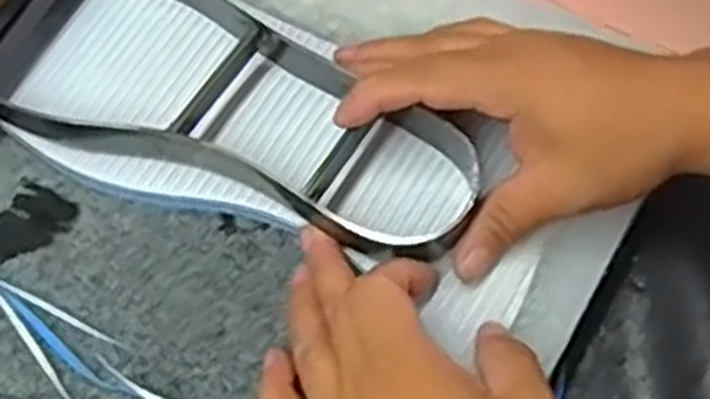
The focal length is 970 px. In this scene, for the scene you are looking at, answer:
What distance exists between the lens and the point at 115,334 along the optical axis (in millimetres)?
424

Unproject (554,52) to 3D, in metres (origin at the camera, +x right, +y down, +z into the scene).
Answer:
(0.078, -0.058, 0.383)

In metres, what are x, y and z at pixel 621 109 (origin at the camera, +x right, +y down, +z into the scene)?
(0.104, -0.035, 0.381)

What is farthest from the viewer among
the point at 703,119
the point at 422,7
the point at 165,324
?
the point at 422,7

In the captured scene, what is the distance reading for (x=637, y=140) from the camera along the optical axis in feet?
1.256

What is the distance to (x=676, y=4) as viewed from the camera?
169.9 cm

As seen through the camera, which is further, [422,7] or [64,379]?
[422,7]

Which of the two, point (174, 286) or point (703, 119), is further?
point (174, 286)

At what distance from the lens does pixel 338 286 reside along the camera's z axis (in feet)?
1.306

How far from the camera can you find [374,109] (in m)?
0.395

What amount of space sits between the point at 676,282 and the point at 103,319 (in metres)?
0.261

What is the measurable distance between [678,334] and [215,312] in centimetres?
20.8

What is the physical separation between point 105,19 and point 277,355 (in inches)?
7.58

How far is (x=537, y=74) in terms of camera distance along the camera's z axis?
1.254 ft

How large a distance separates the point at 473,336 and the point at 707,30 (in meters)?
1.429

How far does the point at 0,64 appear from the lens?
18.05 inches

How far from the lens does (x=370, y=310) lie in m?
0.373

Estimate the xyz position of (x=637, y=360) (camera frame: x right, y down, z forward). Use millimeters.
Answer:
(127, 72, 438)

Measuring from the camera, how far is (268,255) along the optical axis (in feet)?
1.425

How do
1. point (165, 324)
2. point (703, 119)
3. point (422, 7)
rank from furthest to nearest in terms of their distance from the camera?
point (422, 7) > point (165, 324) > point (703, 119)

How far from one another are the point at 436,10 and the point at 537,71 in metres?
0.108

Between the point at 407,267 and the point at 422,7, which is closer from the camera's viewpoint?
the point at 407,267
